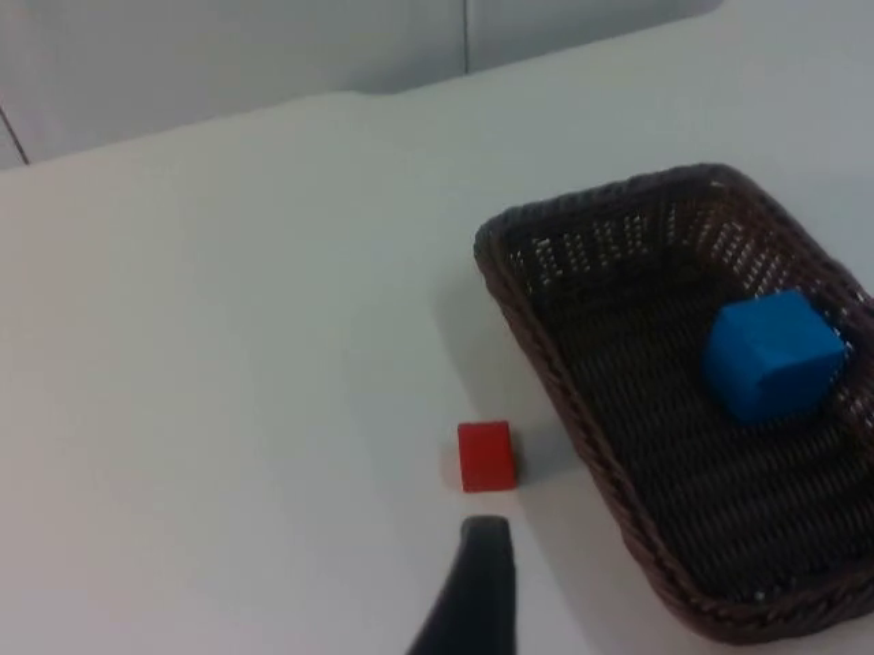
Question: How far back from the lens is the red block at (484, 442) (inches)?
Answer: I'd estimate 18.0 in.

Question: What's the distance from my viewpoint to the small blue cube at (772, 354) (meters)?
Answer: Approximately 0.443 m.

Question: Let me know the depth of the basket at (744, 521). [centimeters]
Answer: 44.0 cm or so.

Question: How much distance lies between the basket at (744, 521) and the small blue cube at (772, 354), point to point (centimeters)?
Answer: Around 8.9 cm, point to point.

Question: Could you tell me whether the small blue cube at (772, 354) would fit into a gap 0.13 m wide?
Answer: Yes.

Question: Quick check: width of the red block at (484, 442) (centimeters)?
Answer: That'd be about 2.8 cm.

